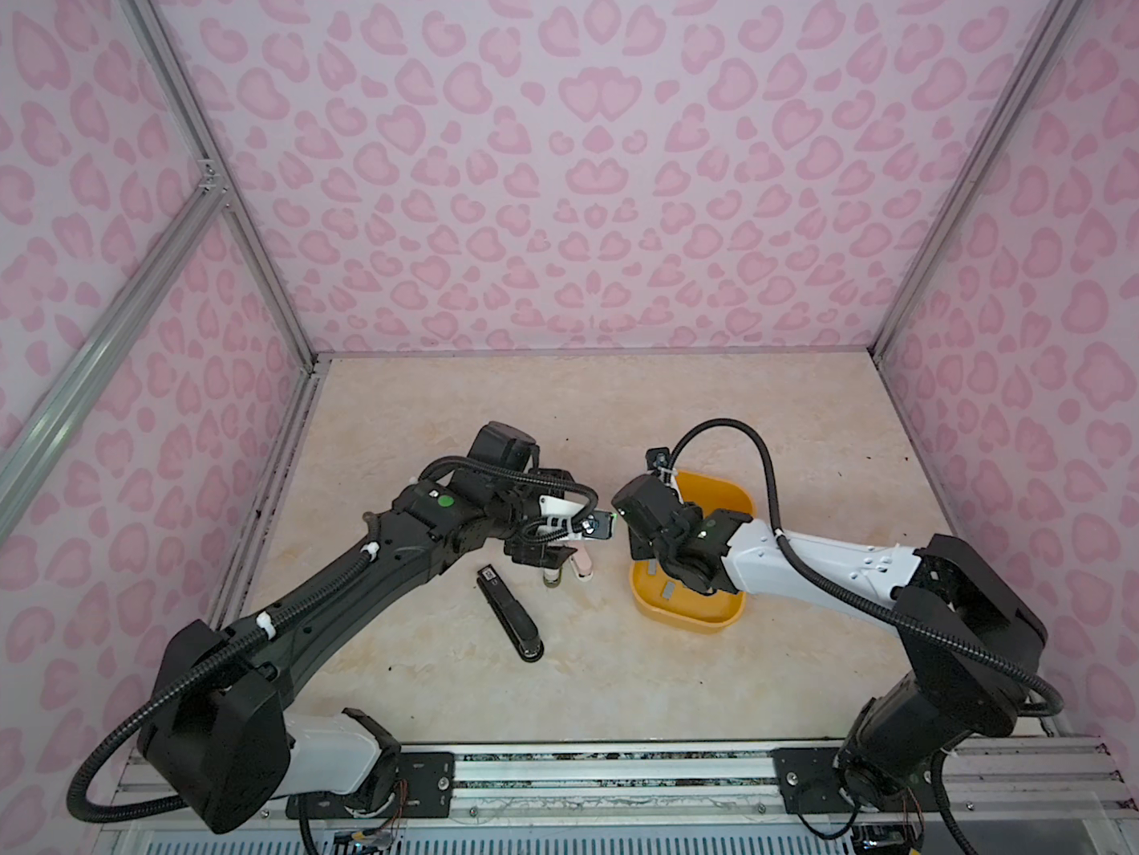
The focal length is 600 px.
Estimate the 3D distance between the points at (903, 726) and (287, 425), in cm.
109.3
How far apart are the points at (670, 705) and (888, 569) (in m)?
0.435
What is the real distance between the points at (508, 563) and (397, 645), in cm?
19.7
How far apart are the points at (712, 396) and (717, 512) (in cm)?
52.3
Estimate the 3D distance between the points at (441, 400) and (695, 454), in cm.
49.3
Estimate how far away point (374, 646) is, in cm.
86.6
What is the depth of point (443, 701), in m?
0.816
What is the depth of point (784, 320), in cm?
121.9
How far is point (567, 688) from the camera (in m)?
0.826
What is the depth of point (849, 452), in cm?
108.1
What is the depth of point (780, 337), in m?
1.253
